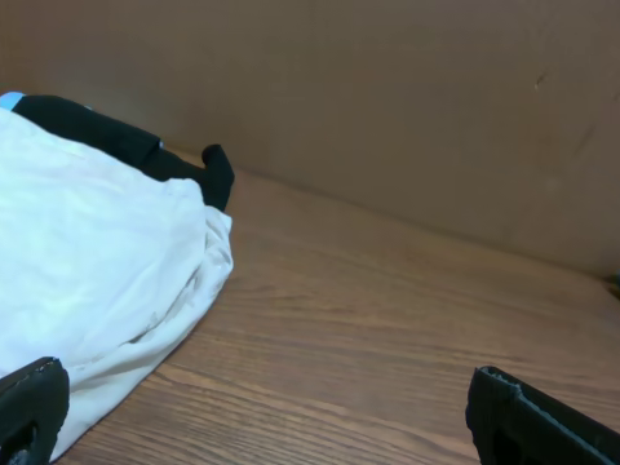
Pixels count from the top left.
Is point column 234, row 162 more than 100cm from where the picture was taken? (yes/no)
No.
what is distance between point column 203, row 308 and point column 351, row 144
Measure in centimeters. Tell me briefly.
Best guess: 35.6cm.
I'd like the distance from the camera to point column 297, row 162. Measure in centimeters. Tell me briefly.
Looks like 60.7cm.
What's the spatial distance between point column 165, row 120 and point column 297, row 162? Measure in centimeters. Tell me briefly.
About 19.6cm, straight-line.
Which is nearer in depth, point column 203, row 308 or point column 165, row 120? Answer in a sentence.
That's point column 203, row 308.
